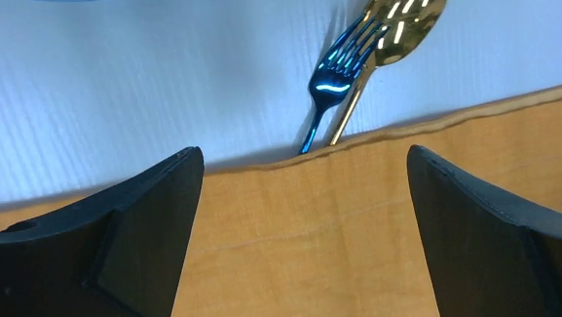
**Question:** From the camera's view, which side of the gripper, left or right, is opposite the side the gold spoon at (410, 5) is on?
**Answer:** left

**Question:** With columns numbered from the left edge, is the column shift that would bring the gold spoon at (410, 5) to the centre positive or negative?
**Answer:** negative

